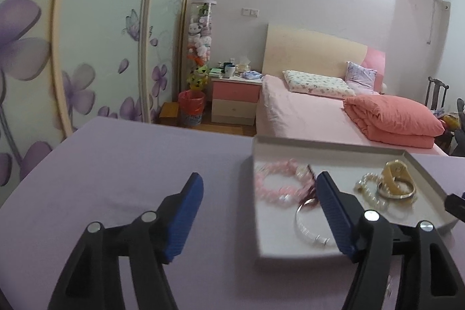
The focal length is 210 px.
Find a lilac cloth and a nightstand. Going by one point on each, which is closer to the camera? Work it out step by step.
Lilac cloth: at (116, 170), depth ≈ 23.4 cm
Nightstand: at (236, 95), depth ≈ 187.1 cm
Comparison: 23.4 < 187.1
Closer: lilac cloth
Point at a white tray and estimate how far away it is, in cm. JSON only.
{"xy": [347, 162], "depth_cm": 33.7}
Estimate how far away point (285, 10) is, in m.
1.877
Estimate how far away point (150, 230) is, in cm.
6.3
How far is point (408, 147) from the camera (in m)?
1.125
